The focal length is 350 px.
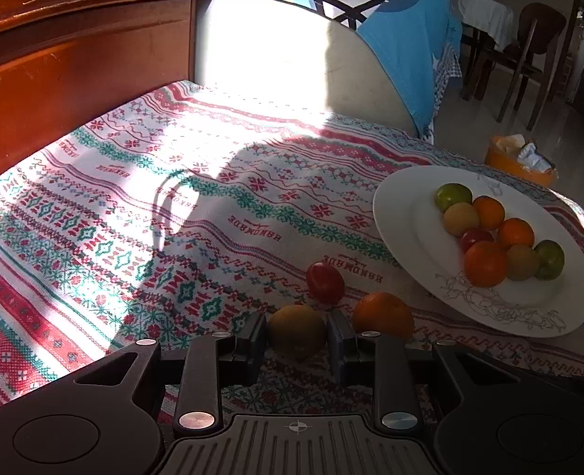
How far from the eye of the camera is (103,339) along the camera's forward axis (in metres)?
0.151

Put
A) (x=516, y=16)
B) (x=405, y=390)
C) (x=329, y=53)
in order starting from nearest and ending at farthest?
(x=405, y=390), (x=329, y=53), (x=516, y=16)

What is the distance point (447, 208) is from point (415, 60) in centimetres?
19.7

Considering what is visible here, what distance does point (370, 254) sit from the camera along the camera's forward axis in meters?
0.231

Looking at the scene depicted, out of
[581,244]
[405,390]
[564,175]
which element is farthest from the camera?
[564,175]

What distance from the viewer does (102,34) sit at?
27.0 centimetres

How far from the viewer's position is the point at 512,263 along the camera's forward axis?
0.678 feet

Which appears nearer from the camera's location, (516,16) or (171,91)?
(171,91)

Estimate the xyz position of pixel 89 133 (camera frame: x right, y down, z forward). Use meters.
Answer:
(-0.205, -0.105, 0.297)

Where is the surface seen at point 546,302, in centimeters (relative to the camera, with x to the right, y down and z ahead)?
(18.0, 4.6, 19.3)

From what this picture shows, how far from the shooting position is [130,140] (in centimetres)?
30.5

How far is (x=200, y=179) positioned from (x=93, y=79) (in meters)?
0.179

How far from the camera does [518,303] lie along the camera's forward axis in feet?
0.645

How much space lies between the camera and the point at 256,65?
1.339 feet

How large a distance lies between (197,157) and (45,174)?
0.142 m

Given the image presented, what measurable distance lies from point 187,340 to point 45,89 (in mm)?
269

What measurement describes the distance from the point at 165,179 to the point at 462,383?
0.251m

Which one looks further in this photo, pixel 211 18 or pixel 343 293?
pixel 211 18

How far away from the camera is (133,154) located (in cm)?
28.7

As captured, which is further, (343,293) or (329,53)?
(329,53)

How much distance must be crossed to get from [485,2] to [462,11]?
0.186 meters

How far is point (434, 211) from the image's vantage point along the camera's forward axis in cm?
26.9

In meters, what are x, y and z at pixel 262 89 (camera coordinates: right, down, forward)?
(-0.040, -0.192, 0.422)
